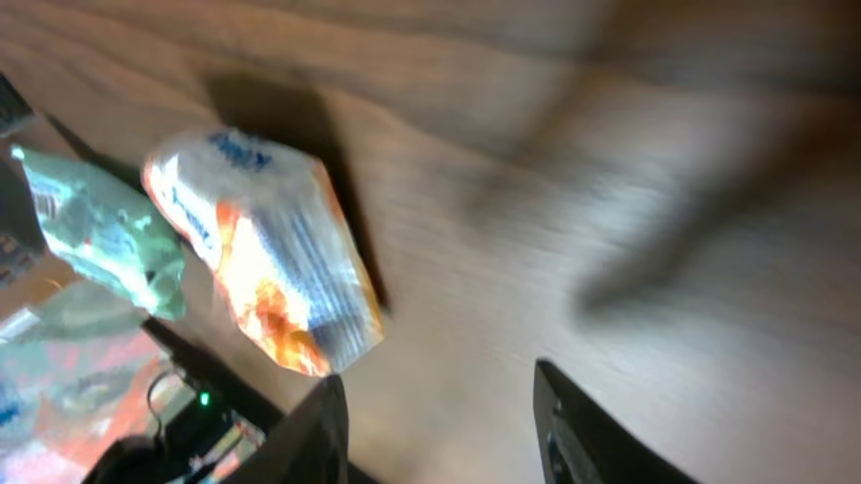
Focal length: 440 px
Are my finger tips less than 10 cm off from the green packet seen at [109, 234]? Write 1 for yes and 0 for no. 0
